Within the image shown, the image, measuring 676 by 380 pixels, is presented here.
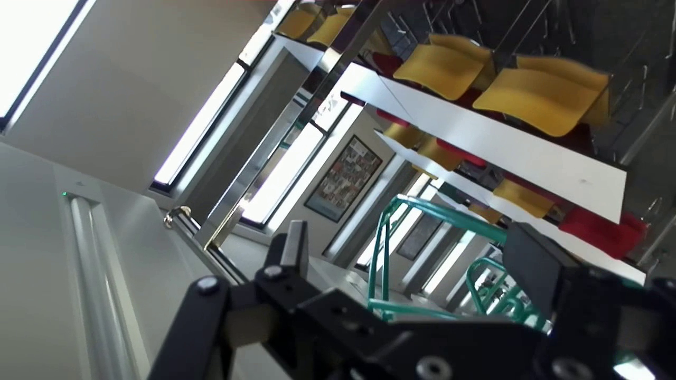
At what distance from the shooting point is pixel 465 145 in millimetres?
2545

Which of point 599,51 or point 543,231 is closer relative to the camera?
point 599,51

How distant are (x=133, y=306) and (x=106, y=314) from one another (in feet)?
0.45

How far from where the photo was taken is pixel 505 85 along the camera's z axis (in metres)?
1.74

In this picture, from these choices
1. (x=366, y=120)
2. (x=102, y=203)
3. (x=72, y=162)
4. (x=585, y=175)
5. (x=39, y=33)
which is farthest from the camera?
(x=366, y=120)

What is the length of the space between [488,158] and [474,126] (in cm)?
44.7

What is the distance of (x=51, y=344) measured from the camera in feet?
3.94

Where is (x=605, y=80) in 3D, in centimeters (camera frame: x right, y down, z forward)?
(115.7, -46.3, 153.4)

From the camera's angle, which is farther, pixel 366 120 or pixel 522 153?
pixel 366 120

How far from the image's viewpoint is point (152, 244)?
2152 mm

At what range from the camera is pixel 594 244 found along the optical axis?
2.65 meters

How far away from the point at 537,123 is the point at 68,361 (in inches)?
77.63

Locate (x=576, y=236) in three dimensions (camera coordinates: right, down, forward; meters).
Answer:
(1.858, 0.359, 2.750)

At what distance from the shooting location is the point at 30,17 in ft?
9.33

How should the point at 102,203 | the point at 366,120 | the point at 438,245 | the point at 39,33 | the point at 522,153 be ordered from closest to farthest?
the point at 522,153, the point at 102,203, the point at 39,33, the point at 366,120, the point at 438,245

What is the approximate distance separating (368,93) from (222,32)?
1572mm

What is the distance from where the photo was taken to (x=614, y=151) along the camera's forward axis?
8.970ft

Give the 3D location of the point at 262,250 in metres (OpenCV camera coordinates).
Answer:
(-0.929, 0.817, 4.807)

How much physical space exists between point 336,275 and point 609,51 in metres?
3.44

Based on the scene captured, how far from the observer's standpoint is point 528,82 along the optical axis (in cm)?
166.6

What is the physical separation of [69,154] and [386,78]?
113.50 inches

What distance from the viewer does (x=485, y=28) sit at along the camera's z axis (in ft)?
8.21

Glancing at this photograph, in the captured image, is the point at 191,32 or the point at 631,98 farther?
the point at 191,32
